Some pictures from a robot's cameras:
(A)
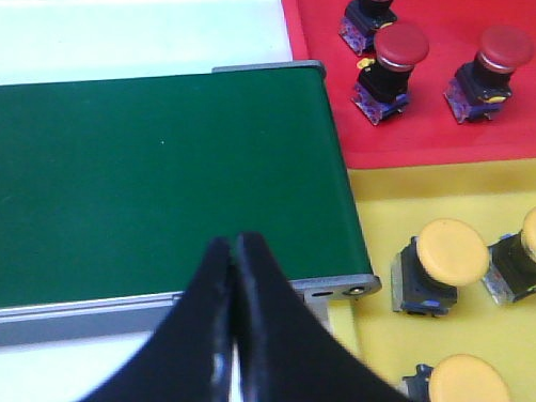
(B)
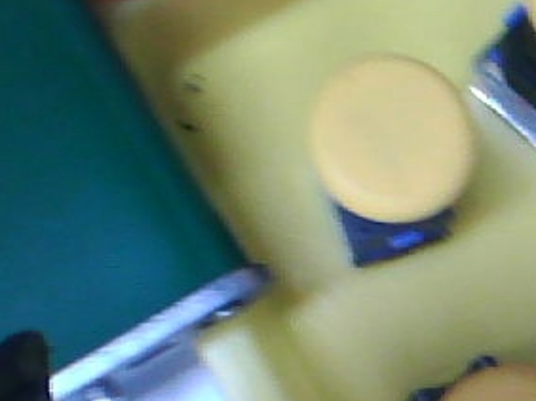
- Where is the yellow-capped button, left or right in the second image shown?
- right
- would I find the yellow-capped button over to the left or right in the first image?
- right
